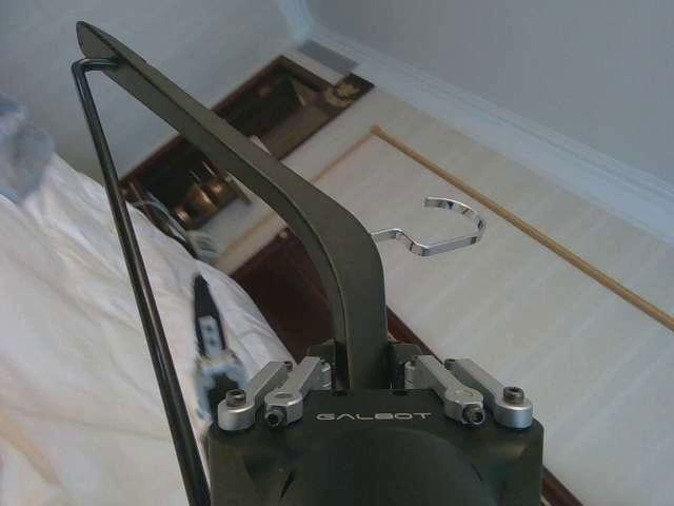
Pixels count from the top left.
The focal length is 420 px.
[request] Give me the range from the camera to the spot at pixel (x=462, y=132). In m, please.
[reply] roughly 2.48 m
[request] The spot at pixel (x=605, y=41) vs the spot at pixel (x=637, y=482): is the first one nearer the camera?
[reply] no
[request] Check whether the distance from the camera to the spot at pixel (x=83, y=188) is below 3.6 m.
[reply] yes
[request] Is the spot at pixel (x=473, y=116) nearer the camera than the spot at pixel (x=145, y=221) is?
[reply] no
